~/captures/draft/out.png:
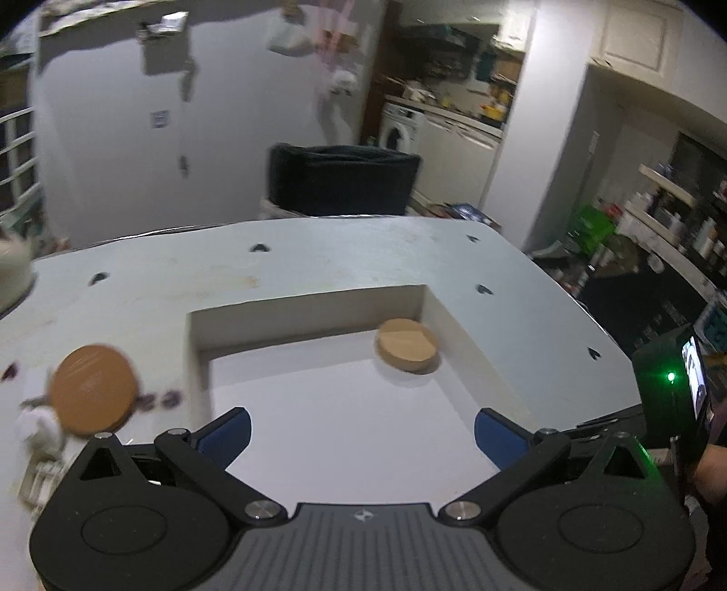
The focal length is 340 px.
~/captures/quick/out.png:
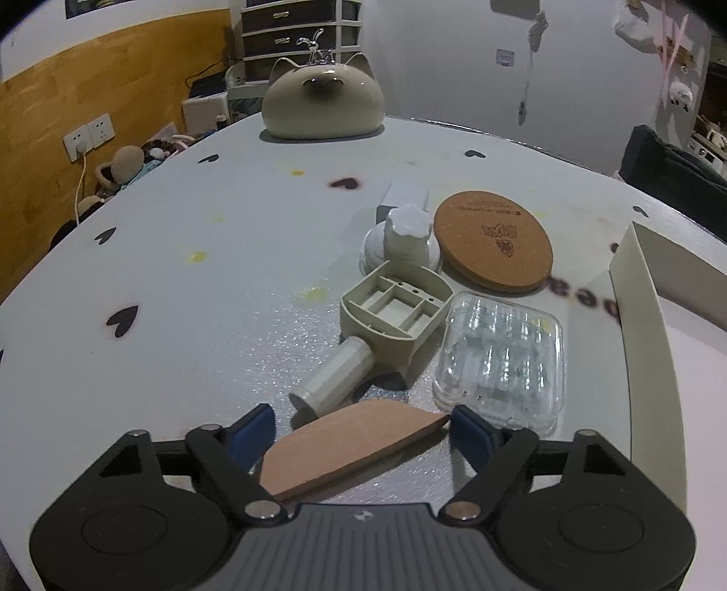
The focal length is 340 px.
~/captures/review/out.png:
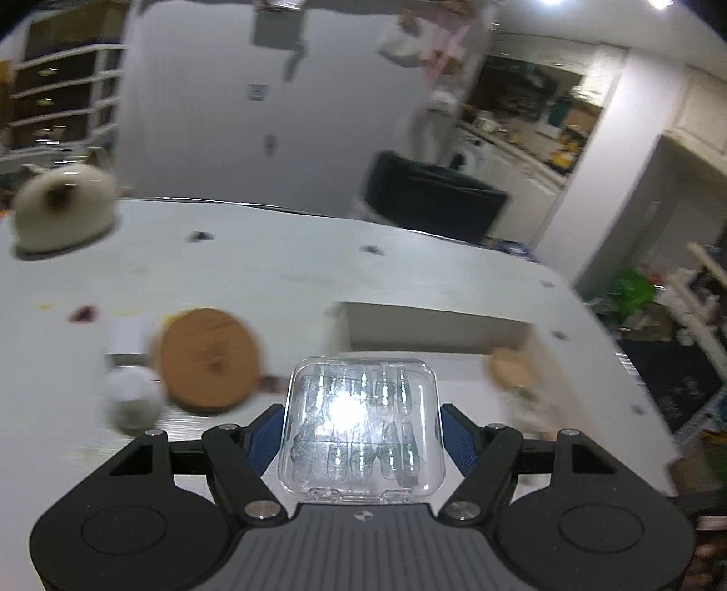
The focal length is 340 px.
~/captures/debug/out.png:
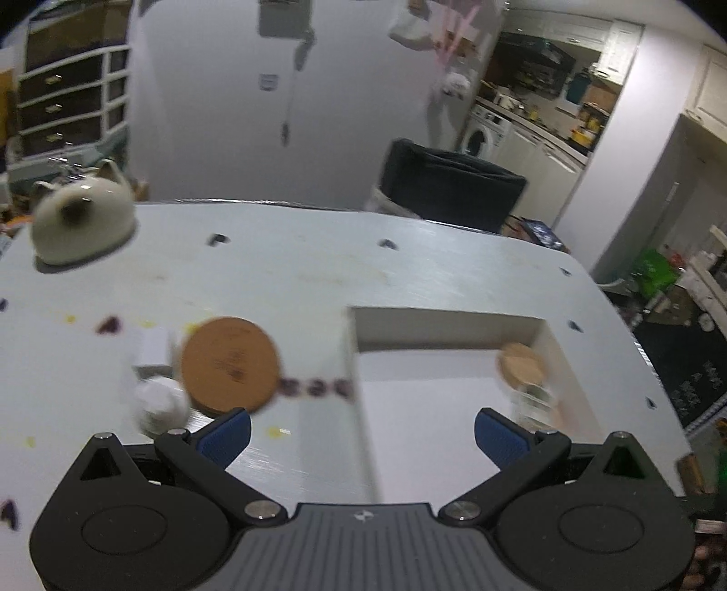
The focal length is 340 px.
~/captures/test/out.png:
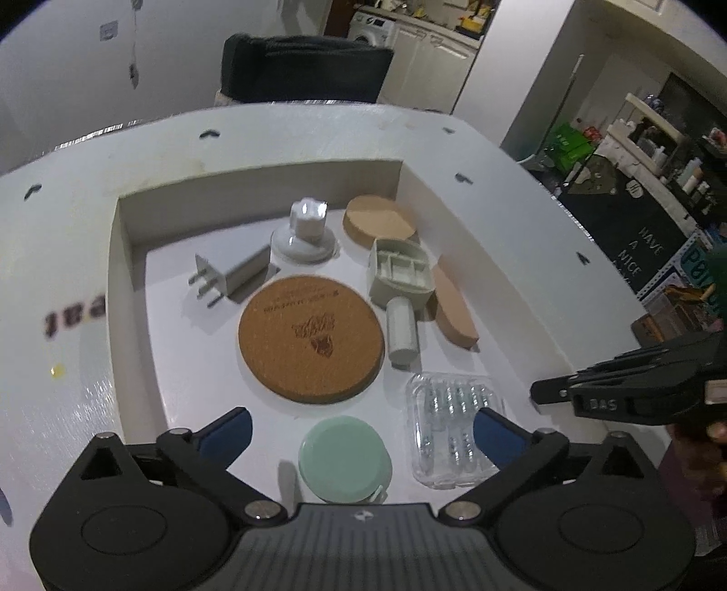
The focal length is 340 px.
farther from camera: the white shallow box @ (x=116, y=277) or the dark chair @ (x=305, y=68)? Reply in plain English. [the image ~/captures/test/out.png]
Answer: Of the two, the white shallow box @ (x=116, y=277) and the dark chair @ (x=305, y=68), the farther is the dark chair.
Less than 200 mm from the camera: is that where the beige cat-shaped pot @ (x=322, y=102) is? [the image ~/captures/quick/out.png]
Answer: no
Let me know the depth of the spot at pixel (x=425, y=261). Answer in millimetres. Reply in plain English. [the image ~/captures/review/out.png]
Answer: From the lens, the spot at pixel (x=425, y=261) is about 546 mm away.
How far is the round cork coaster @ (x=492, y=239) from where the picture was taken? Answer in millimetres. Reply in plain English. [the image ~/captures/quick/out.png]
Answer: The distance from the camera to the round cork coaster @ (x=492, y=239) comes out to 229 mm.
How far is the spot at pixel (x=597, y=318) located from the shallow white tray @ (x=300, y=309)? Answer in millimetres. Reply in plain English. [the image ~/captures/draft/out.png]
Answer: The real-world distance between the spot at pixel (x=597, y=318) and the shallow white tray @ (x=300, y=309) is approximately 1610 mm.
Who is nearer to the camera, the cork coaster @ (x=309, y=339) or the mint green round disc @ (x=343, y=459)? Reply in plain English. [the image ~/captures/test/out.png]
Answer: In the depth comparison of the cork coaster @ (x=309, y=339) and the mint green round disc @ (x=343, y=459), the closer one is the mint green round disc.
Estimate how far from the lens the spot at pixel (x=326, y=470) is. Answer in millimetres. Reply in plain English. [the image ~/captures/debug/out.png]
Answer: The spot at pixel (x=326, y=470) is at a depth of 268 mm.
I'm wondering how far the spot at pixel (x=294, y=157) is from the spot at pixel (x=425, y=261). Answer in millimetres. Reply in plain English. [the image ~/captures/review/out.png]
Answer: Straight-line distance, the spot at pixel (x=425, y=261) to the spot at pixel (x=294, y=157): 725 mm.
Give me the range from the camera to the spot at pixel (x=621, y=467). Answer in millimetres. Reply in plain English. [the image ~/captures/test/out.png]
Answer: The distance from the camera to the spot at pixel (x=621, y=467) is 71 mm.
